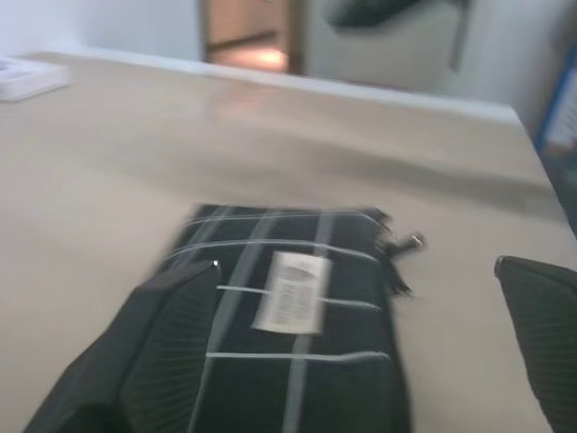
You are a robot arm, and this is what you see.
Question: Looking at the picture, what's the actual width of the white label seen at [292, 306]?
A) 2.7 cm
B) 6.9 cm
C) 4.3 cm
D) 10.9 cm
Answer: A

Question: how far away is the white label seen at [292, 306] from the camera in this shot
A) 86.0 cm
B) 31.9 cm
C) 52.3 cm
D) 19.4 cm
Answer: D

